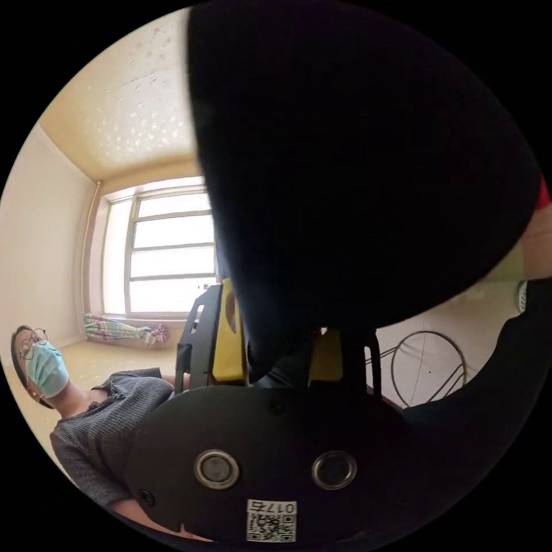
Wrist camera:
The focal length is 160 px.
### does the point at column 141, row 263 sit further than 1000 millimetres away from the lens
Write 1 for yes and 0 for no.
1

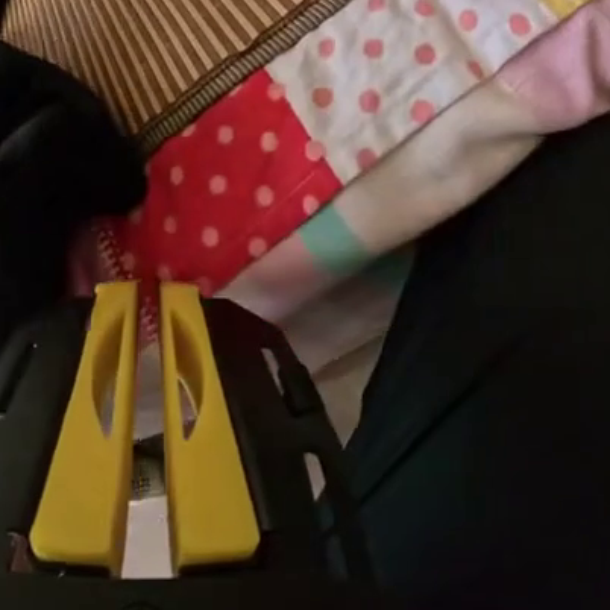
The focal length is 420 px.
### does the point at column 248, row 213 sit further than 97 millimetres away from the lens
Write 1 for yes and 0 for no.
1

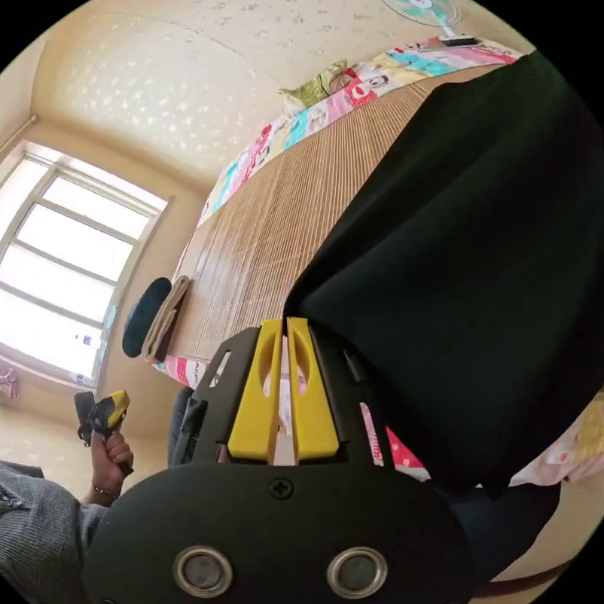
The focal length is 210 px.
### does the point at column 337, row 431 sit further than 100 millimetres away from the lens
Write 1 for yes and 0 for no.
0

